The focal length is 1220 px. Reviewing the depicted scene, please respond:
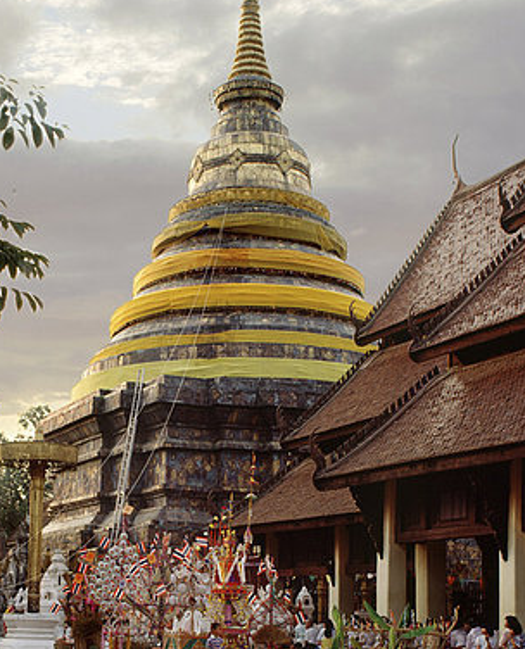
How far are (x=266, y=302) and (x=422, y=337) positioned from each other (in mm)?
16845

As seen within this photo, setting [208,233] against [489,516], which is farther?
[208,233]

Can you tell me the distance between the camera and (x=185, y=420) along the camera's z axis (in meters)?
33.3

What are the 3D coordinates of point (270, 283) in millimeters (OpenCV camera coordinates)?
(235, -1239, 37213)

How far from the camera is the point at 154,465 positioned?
33.4m

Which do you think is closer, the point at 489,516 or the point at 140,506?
the point at 489,516

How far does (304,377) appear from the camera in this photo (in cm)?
3424

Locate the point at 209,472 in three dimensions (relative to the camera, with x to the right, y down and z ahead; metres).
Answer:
(-1.43, 4.01, 33.14)

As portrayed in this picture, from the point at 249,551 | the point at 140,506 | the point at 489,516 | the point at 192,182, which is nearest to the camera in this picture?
the point at 489,516

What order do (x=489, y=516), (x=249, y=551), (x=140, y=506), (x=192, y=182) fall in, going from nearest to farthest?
1. (x=489, y=516)
2. (x=249, y=551)
3. (x=140, y=506)
4. (x=192, y=182)

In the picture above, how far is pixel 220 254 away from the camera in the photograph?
37.7 metres

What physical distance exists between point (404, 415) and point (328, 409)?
18.9 ft

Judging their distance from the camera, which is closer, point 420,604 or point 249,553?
point 420,604

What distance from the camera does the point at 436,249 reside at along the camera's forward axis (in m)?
25.8

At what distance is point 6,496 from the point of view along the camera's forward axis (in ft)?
202

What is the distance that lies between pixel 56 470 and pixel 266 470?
6.27 meters

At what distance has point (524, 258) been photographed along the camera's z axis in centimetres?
1938

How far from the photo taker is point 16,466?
31007 mm

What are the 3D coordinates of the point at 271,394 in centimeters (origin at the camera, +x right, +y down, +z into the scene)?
(26, 191, 3337)

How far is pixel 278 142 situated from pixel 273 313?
8.15 meters

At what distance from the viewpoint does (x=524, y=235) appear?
69.4ft

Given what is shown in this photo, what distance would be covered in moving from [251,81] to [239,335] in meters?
11.6

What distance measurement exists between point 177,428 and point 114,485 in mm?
3029
